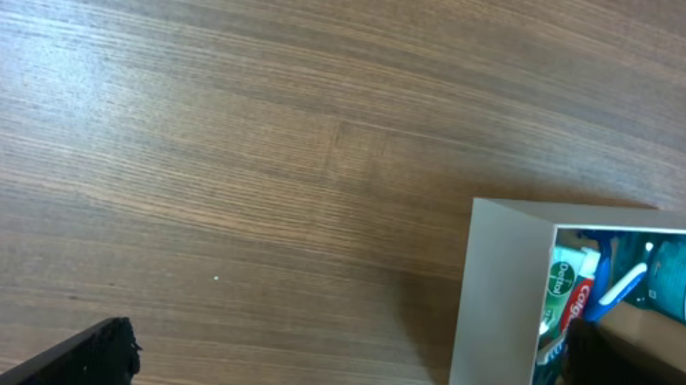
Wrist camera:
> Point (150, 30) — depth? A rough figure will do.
About 0.30 m
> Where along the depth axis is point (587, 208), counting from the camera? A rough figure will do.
About 0.35 m
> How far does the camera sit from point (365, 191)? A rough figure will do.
About 0.34 m
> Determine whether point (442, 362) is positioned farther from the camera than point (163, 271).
Yep
